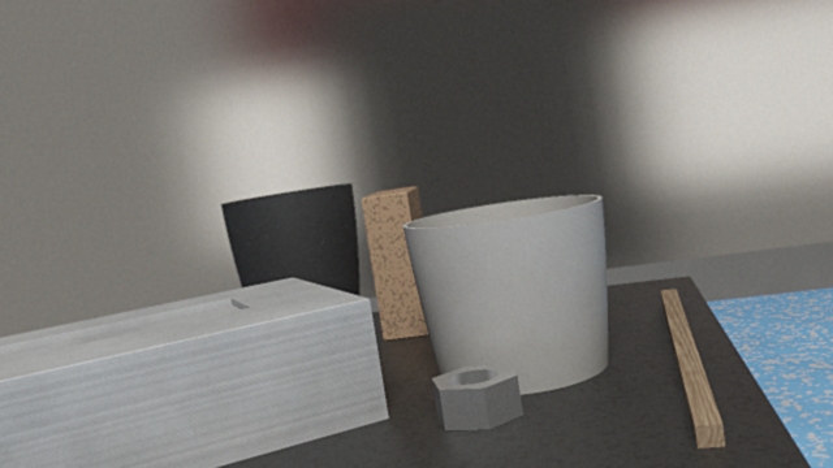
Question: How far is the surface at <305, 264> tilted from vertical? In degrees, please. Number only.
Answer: 6

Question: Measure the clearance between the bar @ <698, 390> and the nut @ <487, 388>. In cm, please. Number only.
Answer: 6

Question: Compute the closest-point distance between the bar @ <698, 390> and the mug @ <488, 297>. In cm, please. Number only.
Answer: 3

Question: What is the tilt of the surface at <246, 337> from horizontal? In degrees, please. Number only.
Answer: 90

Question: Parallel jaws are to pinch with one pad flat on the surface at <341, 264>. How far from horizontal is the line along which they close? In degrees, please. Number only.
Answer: 6

